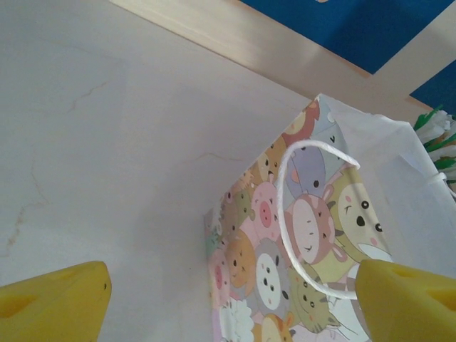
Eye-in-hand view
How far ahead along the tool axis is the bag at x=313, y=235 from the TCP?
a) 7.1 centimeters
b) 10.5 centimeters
b
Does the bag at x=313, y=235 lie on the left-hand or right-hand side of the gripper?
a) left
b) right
b
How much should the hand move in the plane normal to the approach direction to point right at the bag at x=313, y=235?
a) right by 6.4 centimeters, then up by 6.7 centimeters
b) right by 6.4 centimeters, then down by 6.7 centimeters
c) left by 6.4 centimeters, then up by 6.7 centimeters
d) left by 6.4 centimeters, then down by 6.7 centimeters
b
